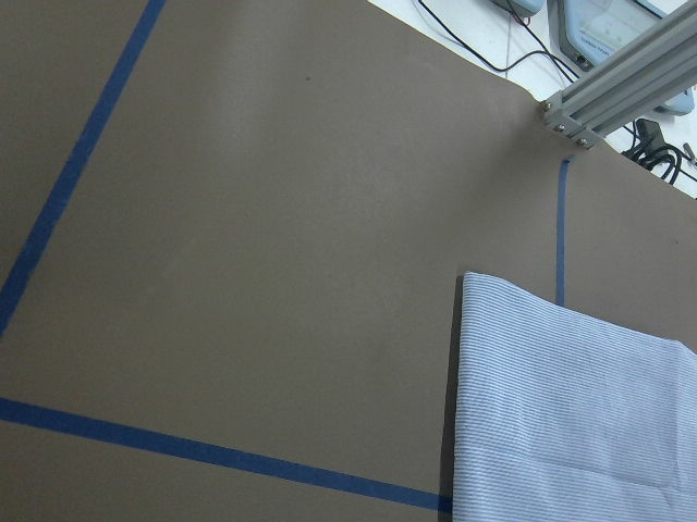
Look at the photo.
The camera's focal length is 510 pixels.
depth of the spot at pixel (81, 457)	25.6 cm
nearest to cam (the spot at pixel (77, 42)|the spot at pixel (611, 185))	The spot at pixel (77, 42)
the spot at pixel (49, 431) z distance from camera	25.3 cm
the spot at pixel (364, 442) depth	32.8 cm
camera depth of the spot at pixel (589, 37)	78.9 cm
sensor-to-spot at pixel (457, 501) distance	33.7 cm
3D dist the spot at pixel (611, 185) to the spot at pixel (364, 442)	40.4 cm
